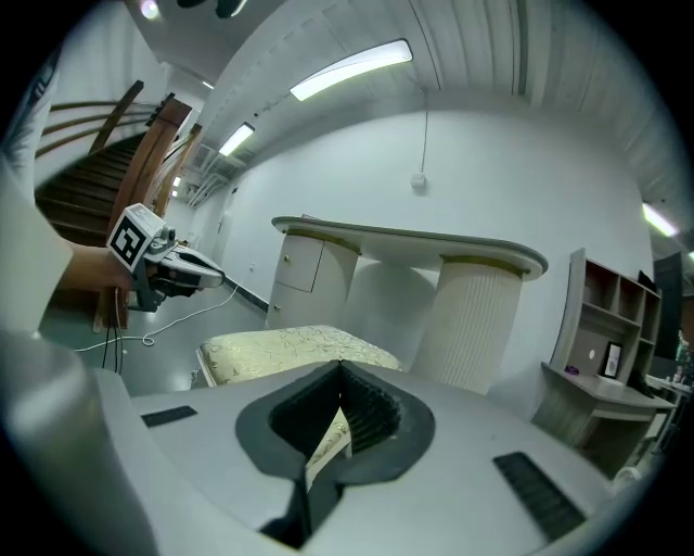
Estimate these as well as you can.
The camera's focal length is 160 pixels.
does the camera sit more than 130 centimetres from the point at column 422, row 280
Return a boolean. false
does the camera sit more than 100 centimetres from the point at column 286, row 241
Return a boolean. false
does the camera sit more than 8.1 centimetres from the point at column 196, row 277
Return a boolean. true
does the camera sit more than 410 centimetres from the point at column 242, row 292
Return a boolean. false
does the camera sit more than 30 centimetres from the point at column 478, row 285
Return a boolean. true
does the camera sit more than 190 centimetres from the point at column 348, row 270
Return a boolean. false
